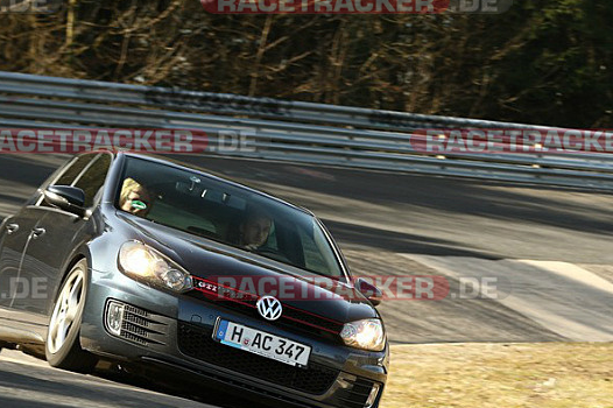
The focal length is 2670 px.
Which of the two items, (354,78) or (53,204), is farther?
(354,78)

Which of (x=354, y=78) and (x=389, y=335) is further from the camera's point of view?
(x=354, y=78)

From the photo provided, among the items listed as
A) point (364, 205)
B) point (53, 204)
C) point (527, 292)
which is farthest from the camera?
point (364, 205)

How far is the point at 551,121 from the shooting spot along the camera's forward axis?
185 feet

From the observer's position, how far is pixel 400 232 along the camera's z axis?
32.2 meters

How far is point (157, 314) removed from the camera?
1343cm

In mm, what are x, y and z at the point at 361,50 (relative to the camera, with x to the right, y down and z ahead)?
(1069, -2960, 51457)

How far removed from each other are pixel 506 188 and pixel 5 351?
78.2 feet

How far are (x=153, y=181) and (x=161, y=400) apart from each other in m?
2.93

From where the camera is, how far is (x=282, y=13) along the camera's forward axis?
5132 cm

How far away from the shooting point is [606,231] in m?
36.9

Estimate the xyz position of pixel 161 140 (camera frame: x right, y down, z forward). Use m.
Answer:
(-2.18, -0.95, 40.07)

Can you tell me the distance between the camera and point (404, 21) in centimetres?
5203

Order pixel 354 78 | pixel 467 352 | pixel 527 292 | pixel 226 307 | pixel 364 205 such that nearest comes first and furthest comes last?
pixel 226 307, pixel 467 352, pixel 527 292, pixel 364 205, pixel 354 78

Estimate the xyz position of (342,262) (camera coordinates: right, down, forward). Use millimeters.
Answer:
(217, 360, 16317)

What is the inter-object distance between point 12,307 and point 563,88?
40.8 meters

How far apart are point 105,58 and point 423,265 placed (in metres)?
21.6

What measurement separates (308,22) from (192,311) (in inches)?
1520

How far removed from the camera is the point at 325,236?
55.2 feet

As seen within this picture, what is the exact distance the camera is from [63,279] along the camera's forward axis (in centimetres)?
1482

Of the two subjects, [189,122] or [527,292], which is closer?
[527,292]

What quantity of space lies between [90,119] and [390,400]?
20.6 meters

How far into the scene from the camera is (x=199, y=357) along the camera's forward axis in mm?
13451
